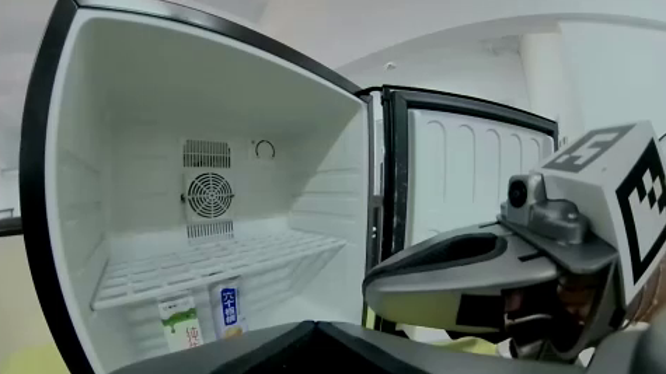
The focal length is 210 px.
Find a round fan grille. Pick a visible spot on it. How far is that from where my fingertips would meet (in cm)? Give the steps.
Where the fingertips would meet: pixel (332, 313), depth ~ 11.0 cm
Round fan grille: pixel (211, 195), depth ~ 35.7 cm
Ahead = object depth - fingertip depth = 35.7 - 11.0 = 24.7 cm
Right of the fingertips ~ -20.0 cm
Down from the fingertips ~ -9.2 cm
Total distance = sqrt(ahead**2 + right**2 + down**2) = sqrt(24.7**2 + (-20.0)**2 + (-9.2)**2) = 33.1 cm
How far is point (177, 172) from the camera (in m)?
0.316
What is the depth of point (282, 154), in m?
0.463
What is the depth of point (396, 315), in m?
0.112
